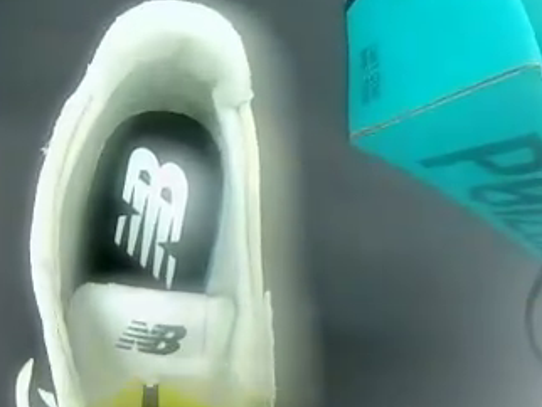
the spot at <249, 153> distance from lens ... 0.123 m.
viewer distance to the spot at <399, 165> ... 0.264 m.
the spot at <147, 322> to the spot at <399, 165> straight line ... 0.223 m.
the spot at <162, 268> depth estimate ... 0.146 m.
